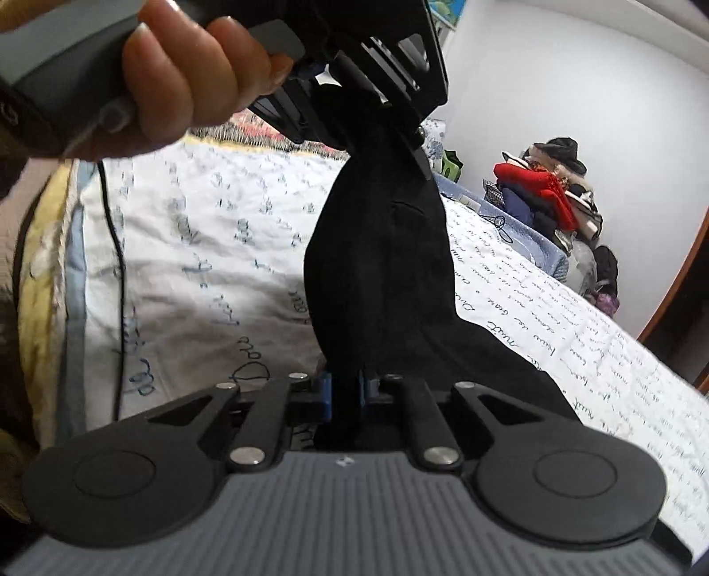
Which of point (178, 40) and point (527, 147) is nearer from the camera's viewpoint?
point (178, 40)

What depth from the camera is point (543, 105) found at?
2.278 meters

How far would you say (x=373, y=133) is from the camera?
6.67 inches

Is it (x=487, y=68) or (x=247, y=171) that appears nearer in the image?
(x=247, y=171)

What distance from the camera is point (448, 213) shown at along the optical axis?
0.740 meters

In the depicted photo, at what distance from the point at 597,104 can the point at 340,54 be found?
3.129 m

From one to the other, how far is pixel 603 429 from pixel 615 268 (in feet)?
8.251

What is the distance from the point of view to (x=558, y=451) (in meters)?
0.050

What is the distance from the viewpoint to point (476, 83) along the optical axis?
2725 millimetres

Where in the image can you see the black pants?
[380, 266]

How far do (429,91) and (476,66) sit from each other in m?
3.578

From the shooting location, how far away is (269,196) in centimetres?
39.7

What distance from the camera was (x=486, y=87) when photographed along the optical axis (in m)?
2.660

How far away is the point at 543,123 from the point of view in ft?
7.612

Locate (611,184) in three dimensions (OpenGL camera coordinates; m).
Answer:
(2.169, 0.810, -1.959)

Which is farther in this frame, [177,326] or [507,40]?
[507,40]

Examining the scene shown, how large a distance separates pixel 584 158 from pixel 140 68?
3.067 metres

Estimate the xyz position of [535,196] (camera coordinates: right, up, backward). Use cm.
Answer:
(126.2, 57.9, -189.3)
